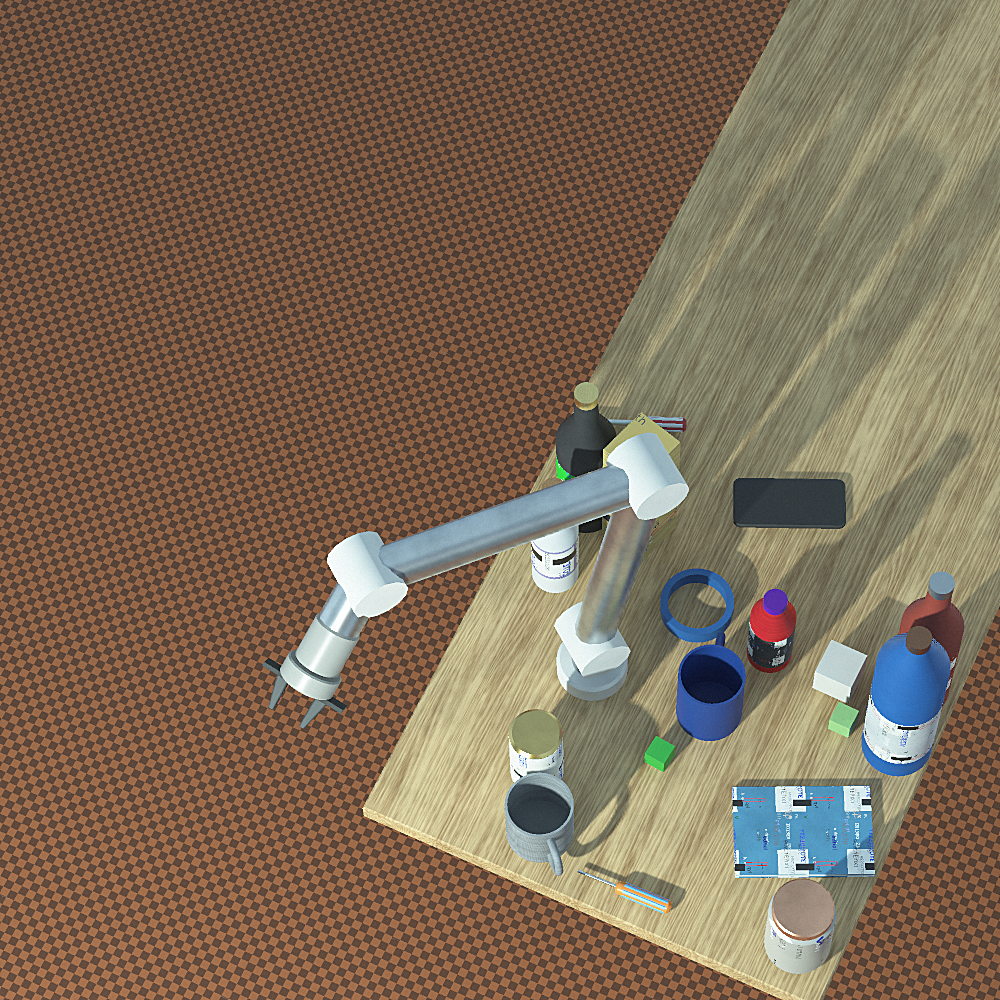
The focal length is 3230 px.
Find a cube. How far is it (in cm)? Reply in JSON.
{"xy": [843, 719], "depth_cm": 401.3}
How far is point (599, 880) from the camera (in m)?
3.940
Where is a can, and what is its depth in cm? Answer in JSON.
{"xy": [536, 744], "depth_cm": 390.4}
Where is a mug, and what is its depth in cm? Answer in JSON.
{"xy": [540, 819], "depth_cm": 398.6}
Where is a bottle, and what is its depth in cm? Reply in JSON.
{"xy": [771, 632], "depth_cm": 397.6}
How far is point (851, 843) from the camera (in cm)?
395.5
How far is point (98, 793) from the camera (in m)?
5.007
